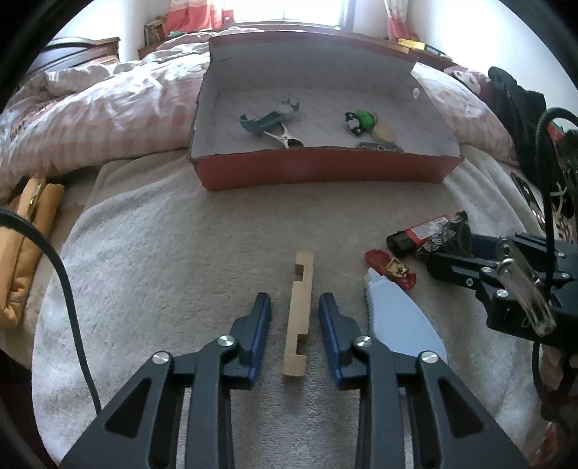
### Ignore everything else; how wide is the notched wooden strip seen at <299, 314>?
1.2 cm.

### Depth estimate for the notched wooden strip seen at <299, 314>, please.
11.4 cm.

